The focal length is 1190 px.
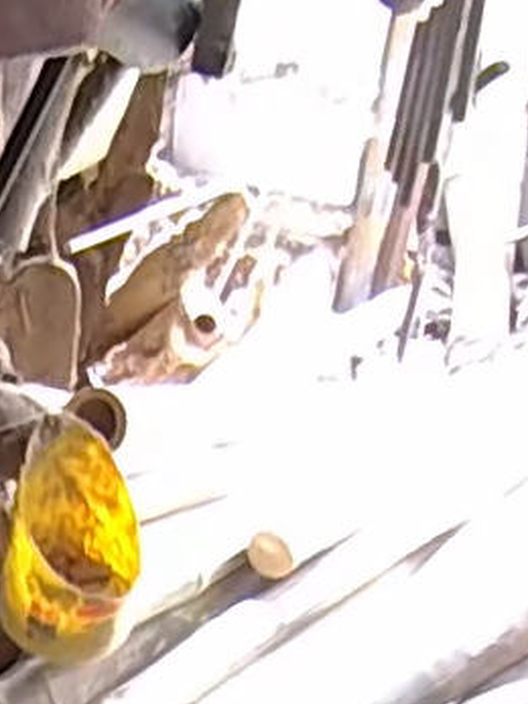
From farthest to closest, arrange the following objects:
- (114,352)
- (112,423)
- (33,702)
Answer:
(114,352), (112,423), (33,702)

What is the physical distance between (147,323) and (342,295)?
860mm

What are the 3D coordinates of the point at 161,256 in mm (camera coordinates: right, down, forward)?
(-130, -119, 1497)

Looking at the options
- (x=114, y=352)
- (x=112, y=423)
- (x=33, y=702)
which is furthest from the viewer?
(x=114, y=352)

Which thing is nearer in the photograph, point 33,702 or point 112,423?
point 33,702

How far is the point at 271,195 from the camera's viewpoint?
7.280 ft

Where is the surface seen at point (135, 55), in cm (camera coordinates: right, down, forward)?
(-9.2, -21.0, 85.2)

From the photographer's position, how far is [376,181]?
2.261m

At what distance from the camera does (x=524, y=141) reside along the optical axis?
7.573 ft

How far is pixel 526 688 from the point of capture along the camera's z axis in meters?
0.939

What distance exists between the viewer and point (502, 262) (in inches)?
92.97

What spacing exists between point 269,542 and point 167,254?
530 mm

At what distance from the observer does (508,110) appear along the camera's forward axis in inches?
93.29

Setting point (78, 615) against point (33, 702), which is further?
point (33, 702)

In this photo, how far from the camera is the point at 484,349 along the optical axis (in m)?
2.255

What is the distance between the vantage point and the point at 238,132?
2235 millimetres

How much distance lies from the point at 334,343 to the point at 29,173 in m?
1.356

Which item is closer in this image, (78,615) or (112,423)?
(78,615)

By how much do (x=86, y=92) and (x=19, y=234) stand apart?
12.2 centimetres

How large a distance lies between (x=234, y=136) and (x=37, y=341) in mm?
1373

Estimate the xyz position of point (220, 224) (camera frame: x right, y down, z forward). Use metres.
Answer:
(-0.053, -0.151, 1.420)

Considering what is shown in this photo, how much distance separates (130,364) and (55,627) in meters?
0.790

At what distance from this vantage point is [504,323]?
2288mm
